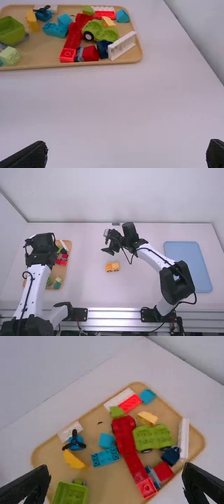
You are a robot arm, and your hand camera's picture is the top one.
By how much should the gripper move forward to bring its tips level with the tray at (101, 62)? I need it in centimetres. Estimated 32.5 cm.
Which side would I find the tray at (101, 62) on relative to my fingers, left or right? The answer is left.
